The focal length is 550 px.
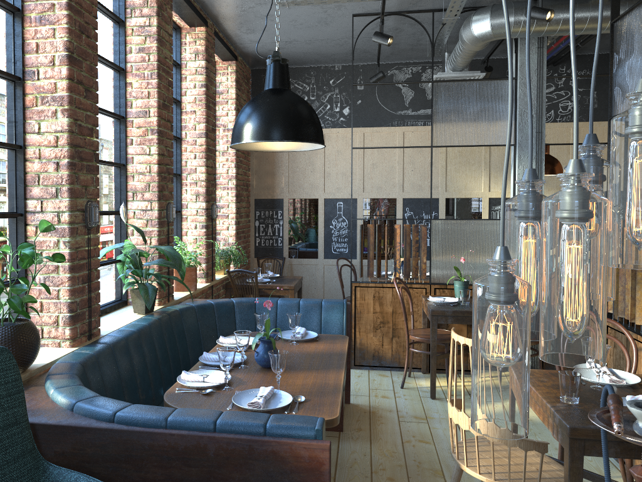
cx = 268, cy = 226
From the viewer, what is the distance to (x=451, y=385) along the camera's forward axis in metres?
2.42

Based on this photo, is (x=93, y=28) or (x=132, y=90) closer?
(x=93, y=28)

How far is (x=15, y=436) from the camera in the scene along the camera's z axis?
1.75 m

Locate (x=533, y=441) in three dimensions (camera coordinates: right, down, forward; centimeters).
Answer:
(101, 82, 211)

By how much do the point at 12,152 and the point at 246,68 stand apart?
4.46 m

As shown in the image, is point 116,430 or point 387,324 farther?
point 387,324

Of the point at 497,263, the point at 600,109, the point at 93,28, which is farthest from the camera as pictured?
the point at 600,109

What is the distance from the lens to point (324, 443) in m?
1.75

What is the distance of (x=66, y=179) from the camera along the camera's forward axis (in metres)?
2.78

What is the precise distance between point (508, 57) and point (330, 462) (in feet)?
4.54

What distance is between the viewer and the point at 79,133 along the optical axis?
286 cm

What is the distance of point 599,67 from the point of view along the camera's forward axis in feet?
21.0

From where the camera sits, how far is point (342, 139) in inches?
273

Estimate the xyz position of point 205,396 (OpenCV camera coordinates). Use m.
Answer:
(-0.29, 0.78, 2.54)

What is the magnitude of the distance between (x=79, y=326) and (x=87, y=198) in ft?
2.22

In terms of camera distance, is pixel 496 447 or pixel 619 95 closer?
pixel 496 447

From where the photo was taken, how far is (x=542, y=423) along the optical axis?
154 inches

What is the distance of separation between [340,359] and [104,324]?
1439 millimetres

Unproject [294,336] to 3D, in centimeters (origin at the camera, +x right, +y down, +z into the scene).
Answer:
(17, 70, 353)

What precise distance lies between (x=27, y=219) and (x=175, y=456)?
157 centimetres

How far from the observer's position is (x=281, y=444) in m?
1.77

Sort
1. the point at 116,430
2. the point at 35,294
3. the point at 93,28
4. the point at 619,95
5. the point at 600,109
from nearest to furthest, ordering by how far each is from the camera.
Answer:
the point at 116,430
the point at 35,294
the point at 93,28
the point at 619,95
the point at 600,109

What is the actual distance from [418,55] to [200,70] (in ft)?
9.28
